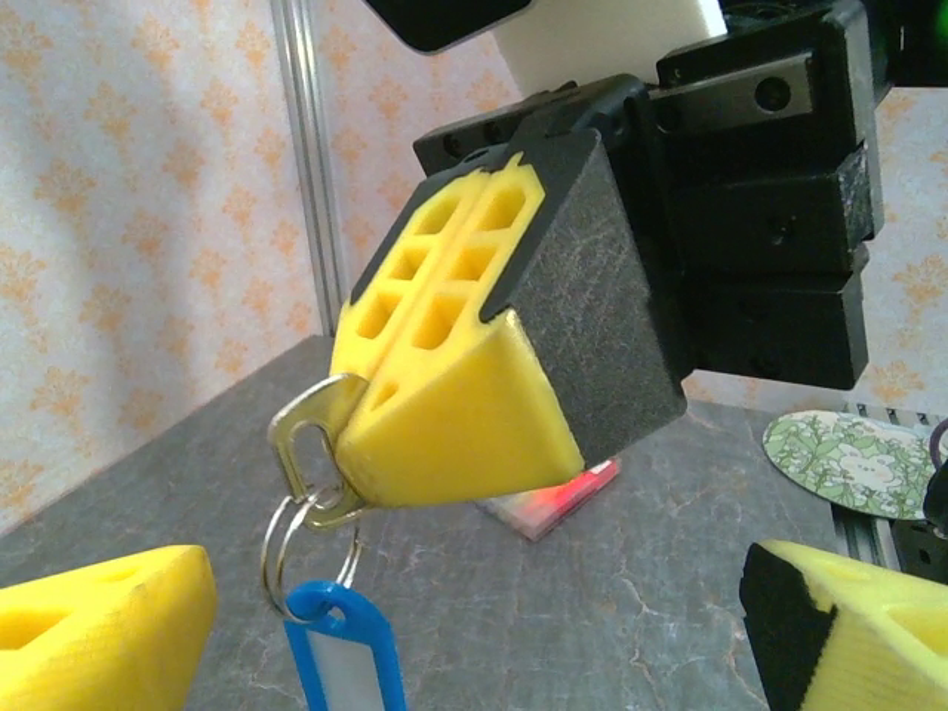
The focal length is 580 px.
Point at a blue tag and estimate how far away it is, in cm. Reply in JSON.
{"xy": [344, 652], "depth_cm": 10.5}
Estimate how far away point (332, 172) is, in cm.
85.2
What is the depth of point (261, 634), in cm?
43.3
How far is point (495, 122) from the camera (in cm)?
13.4
